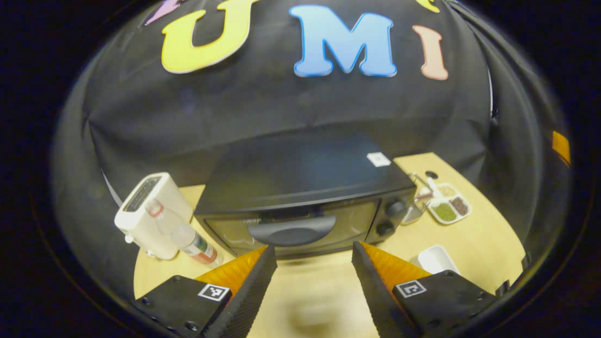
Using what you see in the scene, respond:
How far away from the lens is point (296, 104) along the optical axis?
0.51 metres

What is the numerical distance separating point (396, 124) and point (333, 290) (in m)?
0.63

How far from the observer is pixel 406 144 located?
24.55 inches

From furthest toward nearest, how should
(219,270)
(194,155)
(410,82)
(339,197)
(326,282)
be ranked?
(194,155), (410,82), (326,282), (339,197), (219,270)

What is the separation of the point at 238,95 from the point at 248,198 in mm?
413

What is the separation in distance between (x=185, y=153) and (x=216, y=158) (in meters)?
0.13

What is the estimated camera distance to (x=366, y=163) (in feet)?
0.84

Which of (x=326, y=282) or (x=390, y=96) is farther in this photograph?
(x=390, y=96)

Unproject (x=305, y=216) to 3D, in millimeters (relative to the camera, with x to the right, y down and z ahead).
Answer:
(6, 67, 208)

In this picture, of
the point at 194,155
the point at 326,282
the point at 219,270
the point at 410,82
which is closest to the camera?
the point at 219,270

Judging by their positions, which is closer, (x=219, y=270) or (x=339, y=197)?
(x=219, y=270)

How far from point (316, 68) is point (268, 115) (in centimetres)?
22.5

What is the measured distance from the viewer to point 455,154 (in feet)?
2.21

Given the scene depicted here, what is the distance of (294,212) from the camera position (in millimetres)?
203

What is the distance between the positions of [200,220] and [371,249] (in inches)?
8.47

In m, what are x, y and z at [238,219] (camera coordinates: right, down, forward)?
(-0.081, 0.073, 0.206)

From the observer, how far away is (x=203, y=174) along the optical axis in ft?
2.03

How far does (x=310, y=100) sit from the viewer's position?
19.78 inches

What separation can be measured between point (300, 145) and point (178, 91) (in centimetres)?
47.5

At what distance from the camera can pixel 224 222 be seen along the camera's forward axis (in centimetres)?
20.9

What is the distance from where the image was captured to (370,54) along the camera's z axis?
39.3 cm

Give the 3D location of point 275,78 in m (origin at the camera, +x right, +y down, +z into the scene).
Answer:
(-0.077, -0.305, 0.453)

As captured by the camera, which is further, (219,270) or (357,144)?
(357,144)
